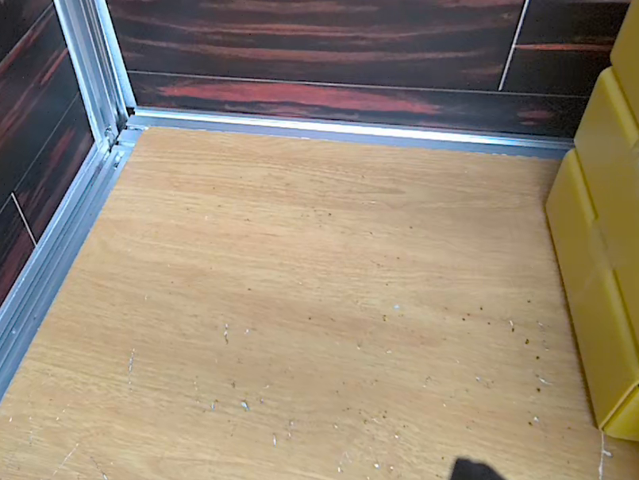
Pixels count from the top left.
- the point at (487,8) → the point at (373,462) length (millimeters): 385
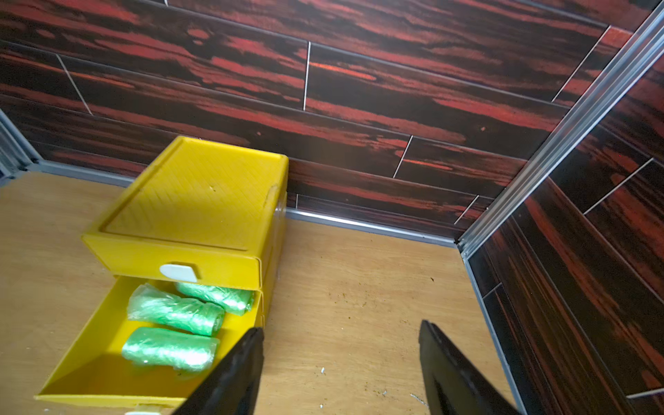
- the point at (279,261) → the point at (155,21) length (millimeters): 455
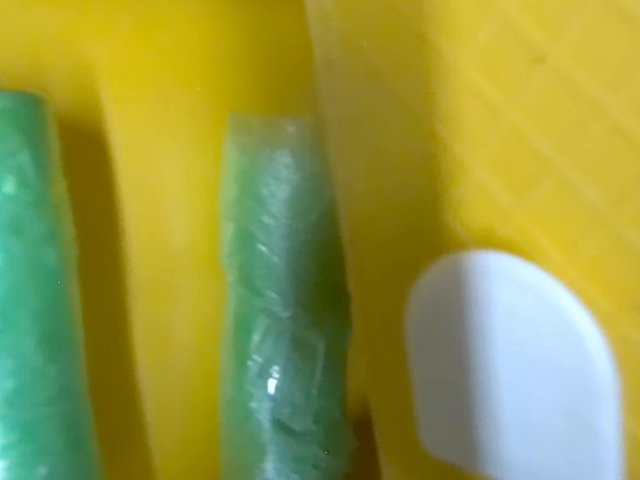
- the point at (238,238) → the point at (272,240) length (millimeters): 10
